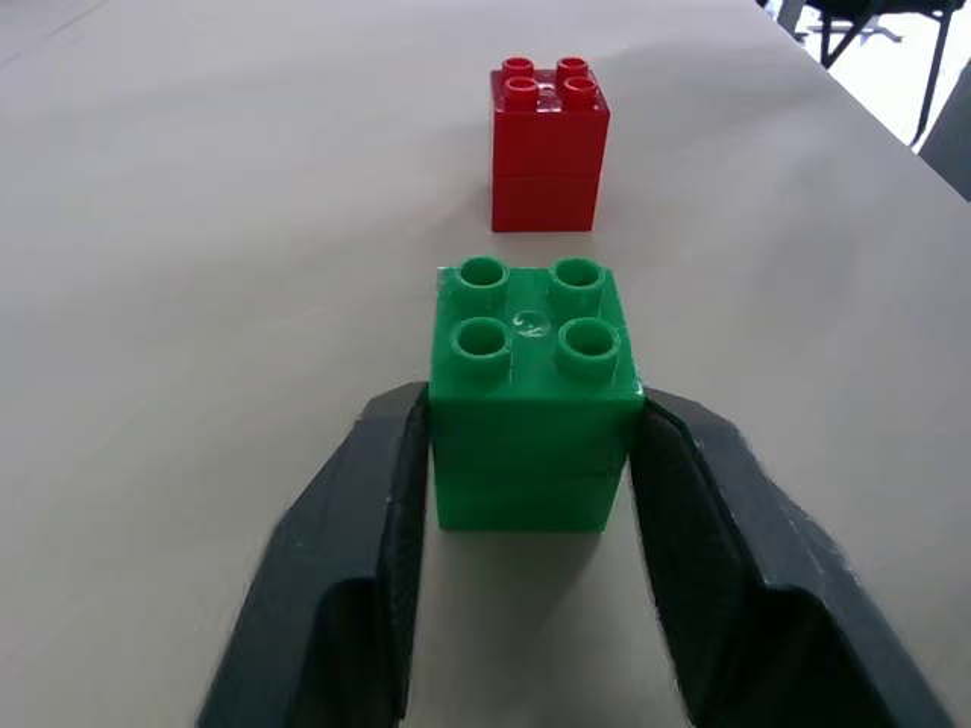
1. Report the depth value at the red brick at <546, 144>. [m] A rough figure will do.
Roughly 0.17 m.
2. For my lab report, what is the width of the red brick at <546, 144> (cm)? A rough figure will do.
Looks like 3 cm.
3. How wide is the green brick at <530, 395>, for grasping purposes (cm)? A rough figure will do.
I'd put it at 3 cm.
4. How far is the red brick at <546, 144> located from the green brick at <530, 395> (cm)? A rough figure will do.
approx 10 cm
